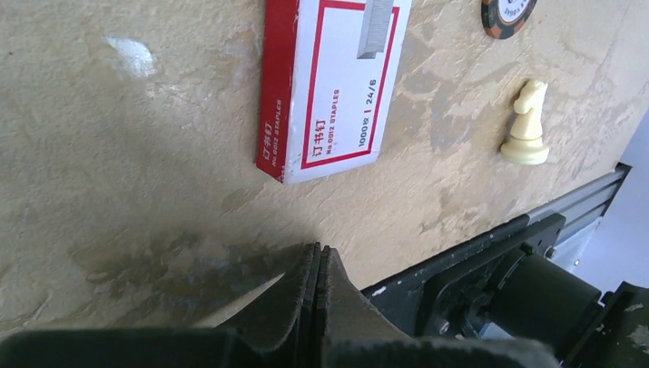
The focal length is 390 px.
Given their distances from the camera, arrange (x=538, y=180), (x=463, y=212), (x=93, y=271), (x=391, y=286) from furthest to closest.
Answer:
(x=538, y=180) > (x=463, y=212) > (x=391, y=286) > (x=93, y=271)

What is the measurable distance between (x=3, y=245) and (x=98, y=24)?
0.051m

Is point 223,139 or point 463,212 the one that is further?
point 463,212

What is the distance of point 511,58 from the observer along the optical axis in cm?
18.0

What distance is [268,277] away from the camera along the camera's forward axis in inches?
5.63

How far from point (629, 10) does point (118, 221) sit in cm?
31.9

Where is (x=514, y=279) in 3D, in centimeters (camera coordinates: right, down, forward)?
(13.6, 6.8, 27.1)

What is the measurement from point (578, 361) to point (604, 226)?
33.9cm

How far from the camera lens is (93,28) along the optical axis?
0.077 metres

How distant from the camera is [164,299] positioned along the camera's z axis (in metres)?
0.118

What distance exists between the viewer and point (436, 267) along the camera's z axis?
0.752ft

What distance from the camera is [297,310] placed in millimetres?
86

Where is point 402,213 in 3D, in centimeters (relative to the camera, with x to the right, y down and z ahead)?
(3.7, 1.4, 18.2)

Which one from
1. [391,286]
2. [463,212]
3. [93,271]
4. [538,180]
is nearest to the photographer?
[93,271]

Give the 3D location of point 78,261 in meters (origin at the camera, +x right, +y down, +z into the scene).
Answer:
(-0.060, 0.019, 0.096)

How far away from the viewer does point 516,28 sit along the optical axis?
0.166m

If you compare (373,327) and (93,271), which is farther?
(93,271)

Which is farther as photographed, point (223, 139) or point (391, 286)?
point (391, 286)

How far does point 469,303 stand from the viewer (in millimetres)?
250

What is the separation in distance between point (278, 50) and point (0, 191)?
65mm

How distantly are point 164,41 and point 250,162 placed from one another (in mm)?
40

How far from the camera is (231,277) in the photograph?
13.1 cm
